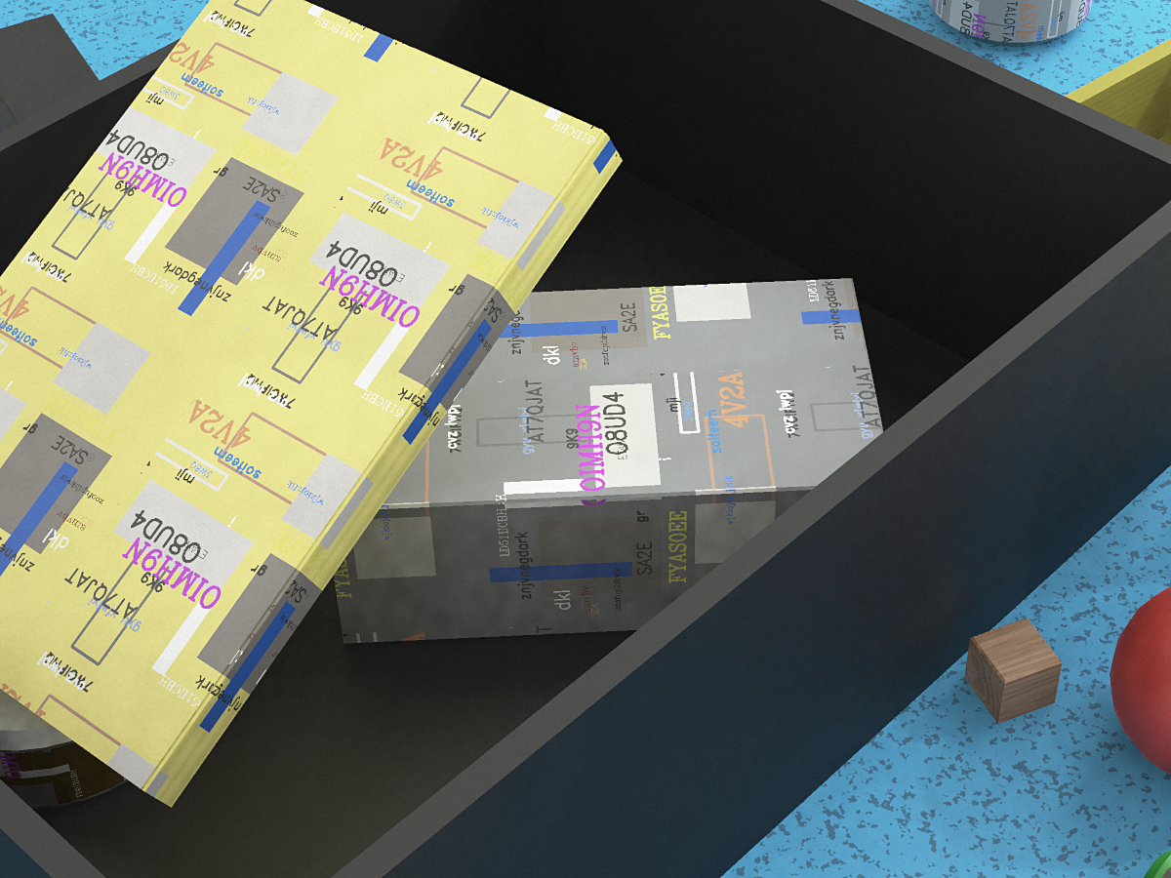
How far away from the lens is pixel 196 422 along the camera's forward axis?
0.63 metres

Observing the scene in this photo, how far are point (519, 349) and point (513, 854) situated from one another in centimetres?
21.6

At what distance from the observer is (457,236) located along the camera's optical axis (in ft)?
2.05

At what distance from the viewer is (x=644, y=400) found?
27.15 inches

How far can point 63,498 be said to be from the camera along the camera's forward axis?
0.63 meters

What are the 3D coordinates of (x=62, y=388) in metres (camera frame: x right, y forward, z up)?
(-0.152, 0.647, 0.015)

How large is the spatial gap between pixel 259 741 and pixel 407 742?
4.5 cm

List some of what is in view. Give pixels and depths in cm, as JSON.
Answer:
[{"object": "box", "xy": [613, 458], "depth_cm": 67.1}]

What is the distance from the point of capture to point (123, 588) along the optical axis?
0.61 meters

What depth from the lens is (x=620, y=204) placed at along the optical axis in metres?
0.86

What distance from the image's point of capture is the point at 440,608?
0.69 metres

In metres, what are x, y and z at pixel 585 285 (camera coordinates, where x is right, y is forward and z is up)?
(0.000, 0.826, 0.057)

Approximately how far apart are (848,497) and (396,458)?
0.408ft

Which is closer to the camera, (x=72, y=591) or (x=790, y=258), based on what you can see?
(x=72, y=591)

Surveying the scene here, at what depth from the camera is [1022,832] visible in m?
0.65

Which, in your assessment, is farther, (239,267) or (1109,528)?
(1109,528)

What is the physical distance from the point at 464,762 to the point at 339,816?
4.1 centimetres

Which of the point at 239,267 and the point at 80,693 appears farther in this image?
the point at 239,267
